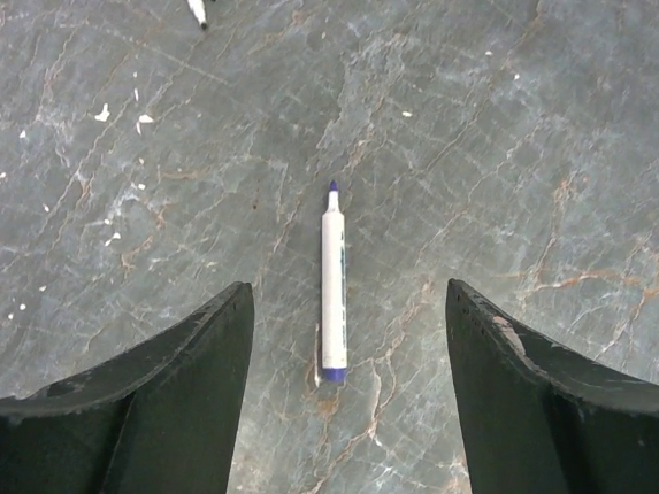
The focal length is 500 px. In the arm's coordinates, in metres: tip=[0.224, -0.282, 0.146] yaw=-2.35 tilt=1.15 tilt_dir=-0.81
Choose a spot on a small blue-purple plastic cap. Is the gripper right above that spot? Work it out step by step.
Small blue-purple plastic cap: at (335, 373)
Spot straight below the gripper: (334, 327)
Offset right in the picture ≈ 0.000 m
Offset up in the picture ≈ -0.024 m
Picture right, in the arm's axes = (cos(yaw), sin(yaw)) = (cos(-2.35), sin(-2.35)) = (-0.703, -0.711)
Picture up, in the arm's axes = (-sin(yaw), cos(yaw)) = (0.711, -0.703)
Move = offset right × picture right + offset up × picture up = 0.000 × (-0.703, -0.711) + (-0.024) × (0.711, -0.703) = (-0.017, 0.017) m
Target = tip + move = (0.224, -0.282) + (-0.017, 0.017) = (0.207, -0.265) m
Length of the move = √((-0.017)² + 0.017²) = 0.024 m
Lined up (within 0.02 m)? 0.024 ≥ 0.02, so no
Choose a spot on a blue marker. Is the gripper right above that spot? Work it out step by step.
Blue marker: at (331, 221)
Spot straight below the gripper: (334, 327)
Offset right in the picture ≈ -0.002 m
Offset up in the picture ≈ 0.059 m
Picture right, in the arm's axes = (cos(yaw), sin(yaw)) = (cos(-2.35), sin(-2.35)) = (-0.703, -0.711)
Picture up, in the arm's axes = (-sin(yaw), cos(yaw)) = (0.711, -0.703)
Move = offset right × picture right + offset up × picture up = -0.002 × (-0.703, -0.711) + 0.059 × (0.711, -0.703) = (0.043, -0.040) m
Target = tip + move = (0.224, -0.282) + (0.043, -0.040) = (0.267, -0.322) m
Length of the move = √(0.043² + (-0.040)²) = 0.059 m
Lined up (within 0.02 m)? 0.059 ≥ 0.02, so no
